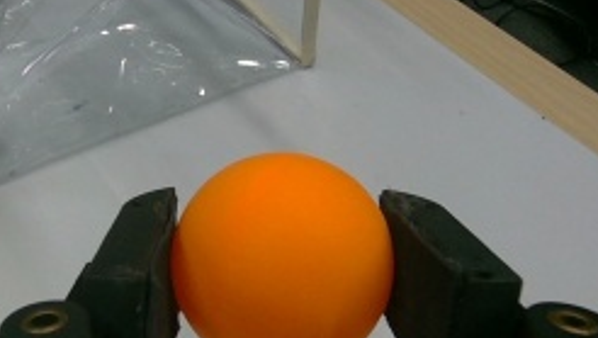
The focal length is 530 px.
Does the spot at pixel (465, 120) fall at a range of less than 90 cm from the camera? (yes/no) yes
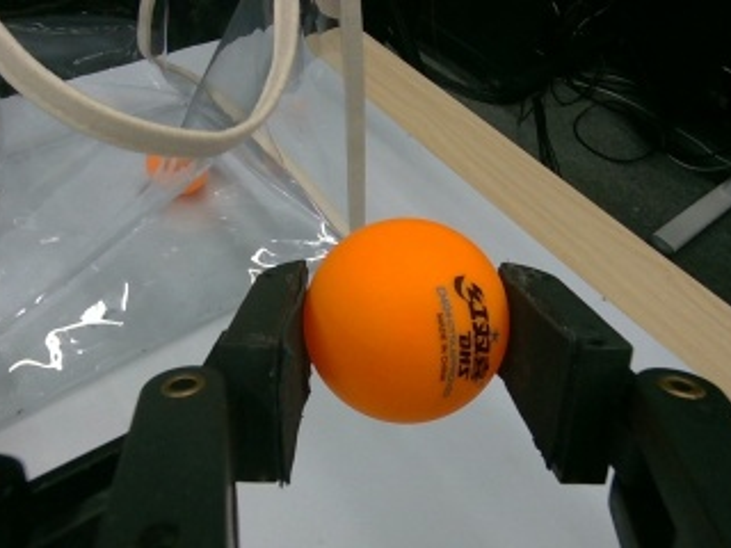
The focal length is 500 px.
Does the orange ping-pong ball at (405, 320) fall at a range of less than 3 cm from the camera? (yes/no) no
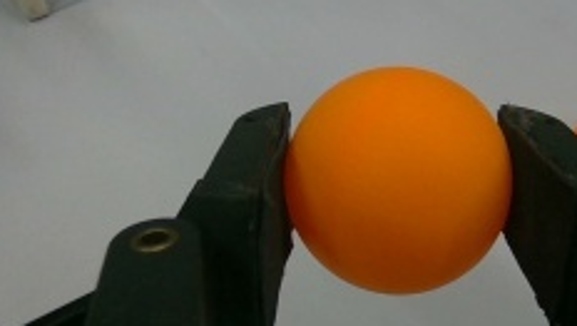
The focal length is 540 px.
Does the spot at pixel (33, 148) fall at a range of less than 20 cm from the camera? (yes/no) no
